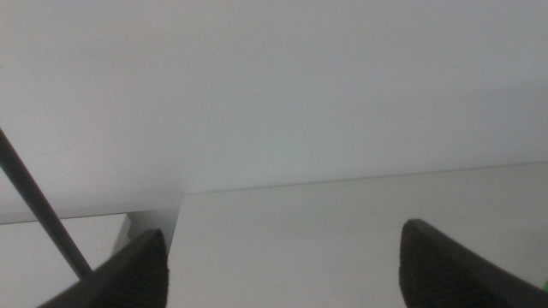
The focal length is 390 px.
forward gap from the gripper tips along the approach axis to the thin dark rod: 23.9 centimeters
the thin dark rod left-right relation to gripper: left
